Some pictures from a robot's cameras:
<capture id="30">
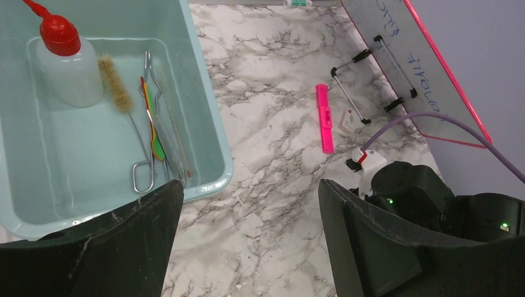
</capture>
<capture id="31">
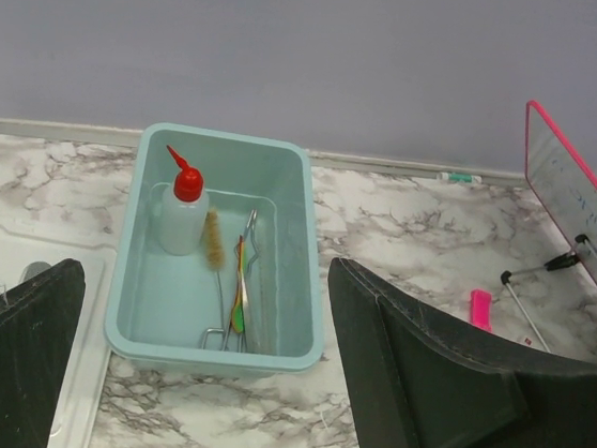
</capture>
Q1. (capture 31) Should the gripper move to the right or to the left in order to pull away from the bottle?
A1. Right

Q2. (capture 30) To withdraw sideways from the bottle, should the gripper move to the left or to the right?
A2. Right

